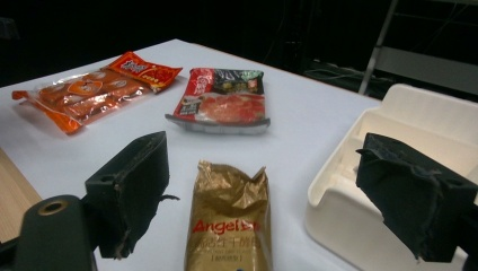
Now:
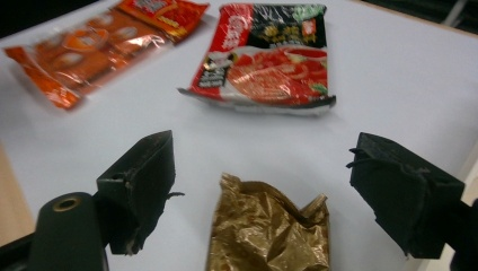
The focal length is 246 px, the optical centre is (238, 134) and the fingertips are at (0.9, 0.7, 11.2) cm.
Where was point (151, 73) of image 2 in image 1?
[138, 111]
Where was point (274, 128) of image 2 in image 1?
[231, 142]
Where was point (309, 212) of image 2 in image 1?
[255, 177]
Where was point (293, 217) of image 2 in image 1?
[246, 180]
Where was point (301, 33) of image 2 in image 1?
[247, 87]
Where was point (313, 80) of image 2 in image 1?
[256, 110]
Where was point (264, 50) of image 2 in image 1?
[223, 95]
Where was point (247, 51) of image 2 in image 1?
[211, 95]
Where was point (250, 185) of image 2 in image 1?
[218, 167]
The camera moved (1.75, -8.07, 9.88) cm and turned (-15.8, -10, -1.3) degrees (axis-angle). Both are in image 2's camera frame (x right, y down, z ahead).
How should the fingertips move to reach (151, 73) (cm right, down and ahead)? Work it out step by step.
Match in image 1: (138, 111)
Lens distortion: small
Without the rotation = (138, 111) rotated by (15.8, 10, 1.3) degrees = (182, 40)
Disparity in y = 40 - 73 = -33 px
Pixels from centre = 40 - 134 = -94 px
Depth = (focal length * move down - pixels from centre * move ahead) / disparity = (246 * (-8.07) - (-94) * 9.88) / (-33) = (-1985.22 - (-928.72)) / (-33) = -1056.5 / (-33) = 32.0 cm
Right of the camera = (x - centre x) * depth / focal length = (151 - 238) * 32.0 / 246 = -11.3 cm
Down from the camera = (y - centre y) * depth / focal length = (73 - 134) * 32.0 / 246 = -7.9 cm
From the fingertips = (right, down, depth) - fingertips = (-11.3, -7.9, 32.0) - (0.9, 0.7, 11.2) = (-12.2, -8.6, 20.8) cm
Between the fingers? no
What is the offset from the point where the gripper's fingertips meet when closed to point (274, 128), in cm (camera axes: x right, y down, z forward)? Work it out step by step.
Match in image 1: (231, 142)
Lens distortion: small
Without the rotation = (231, 142) rotated by (15.8, 10, 1.3) degrees = (276, 73)
Disparity in y = 73 - 128 = -55 px
Pixels from centre = 73 - 134 = -61 px
Depth = (focal length * move down - pixels from centre * move ahead) / disparity = (246 * (-8.07) - (-61) * 9.88) / (-55) = (-1985.22 - (-602.68)) / (-55) = -1382.54 / (-55) = 25.1 cm
Right of the camera = (x - centre x) * depth / focal length = (274 - 238) * 25.1 / 246 = 3.7 cm
Down from the camera = (y - centre y) * depth / focal length = (128 - 134) * 25.1 / 246 = -0.6 cm
From the fingertips = (right, down, depth) - fingertips = (3.7, -0.6, 25.1) - (0.9, 0.7, 11.2) = (2.8, -1.3, 13.9) cm
Between the fingers? no
